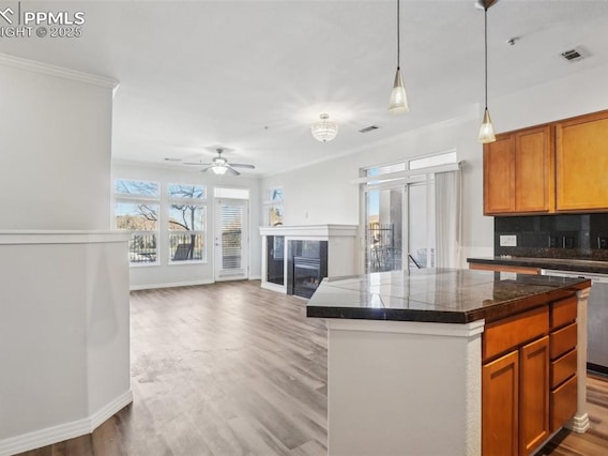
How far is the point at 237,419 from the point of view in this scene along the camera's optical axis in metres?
2.33

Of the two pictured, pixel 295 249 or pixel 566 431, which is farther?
pixel 295 249

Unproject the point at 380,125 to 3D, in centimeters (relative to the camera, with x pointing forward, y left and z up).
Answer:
(504, -115, 154)

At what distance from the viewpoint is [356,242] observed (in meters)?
6.46

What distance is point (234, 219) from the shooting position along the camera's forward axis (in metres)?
9.10

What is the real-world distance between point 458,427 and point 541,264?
266 cm

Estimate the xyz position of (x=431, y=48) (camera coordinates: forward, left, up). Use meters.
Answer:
(2.89, -1.09, 1.54)

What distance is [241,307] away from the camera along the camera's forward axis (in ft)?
18.9

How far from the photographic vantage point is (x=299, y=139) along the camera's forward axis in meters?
5.73

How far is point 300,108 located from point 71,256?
308cm

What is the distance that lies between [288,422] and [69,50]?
137 inches

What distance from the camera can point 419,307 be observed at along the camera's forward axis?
142cm

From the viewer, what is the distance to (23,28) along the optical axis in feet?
8.26

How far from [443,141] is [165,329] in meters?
4.79

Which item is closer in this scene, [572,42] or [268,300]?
[572,42]

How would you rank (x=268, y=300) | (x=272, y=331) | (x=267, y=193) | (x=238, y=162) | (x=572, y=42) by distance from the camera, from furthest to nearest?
1. (x=267, y=193)
2. (x=238, y=162)
3. (x=268, y=300)
4. (x=272, y=331)
5. (x=572, y=42)

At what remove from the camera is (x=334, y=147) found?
20.6ft

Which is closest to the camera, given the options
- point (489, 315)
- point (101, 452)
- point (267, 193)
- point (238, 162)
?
point (489, 315)

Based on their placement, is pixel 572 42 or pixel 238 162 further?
pixel 238 162

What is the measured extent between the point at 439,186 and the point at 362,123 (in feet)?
4.73

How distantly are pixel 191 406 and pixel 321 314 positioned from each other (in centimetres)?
174

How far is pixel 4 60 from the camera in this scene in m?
2.86

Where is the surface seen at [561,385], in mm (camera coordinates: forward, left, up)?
(2060, -1554, -956)
